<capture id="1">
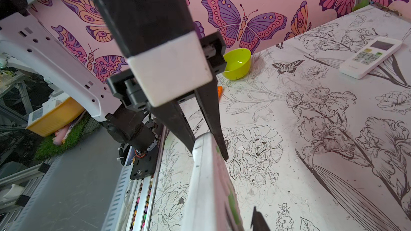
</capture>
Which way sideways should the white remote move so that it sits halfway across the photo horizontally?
left
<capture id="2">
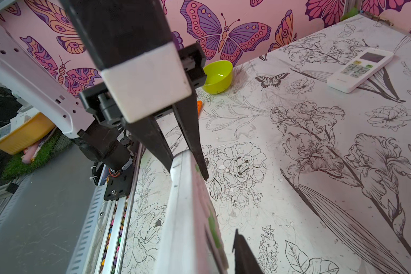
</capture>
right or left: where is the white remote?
right
